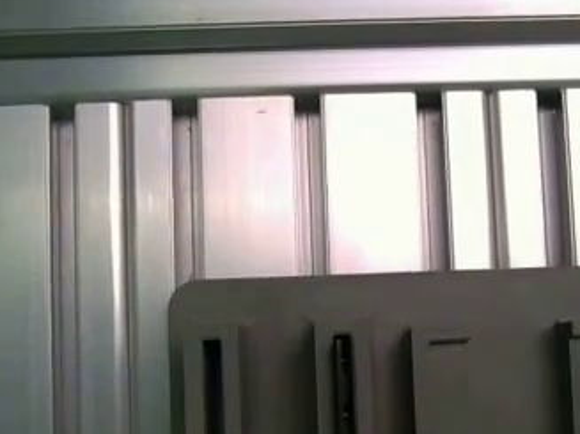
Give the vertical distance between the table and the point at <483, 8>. 0.0 cm.
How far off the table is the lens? 22.4 cm.
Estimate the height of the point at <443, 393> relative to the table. 1.5 cm.
